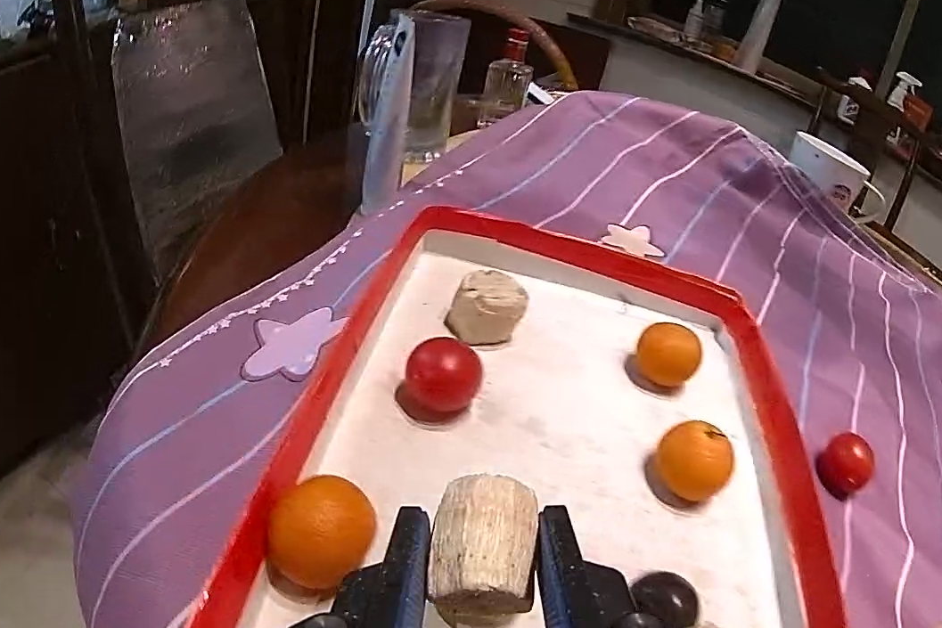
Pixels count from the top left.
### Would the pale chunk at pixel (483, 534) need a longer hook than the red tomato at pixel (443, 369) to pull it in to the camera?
no

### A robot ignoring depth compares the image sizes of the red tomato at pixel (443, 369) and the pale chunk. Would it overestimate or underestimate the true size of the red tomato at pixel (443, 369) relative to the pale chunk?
underestimate

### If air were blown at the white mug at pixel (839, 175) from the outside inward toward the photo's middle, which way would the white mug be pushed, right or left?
left

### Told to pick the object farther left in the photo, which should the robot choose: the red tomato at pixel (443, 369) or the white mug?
the red tomato

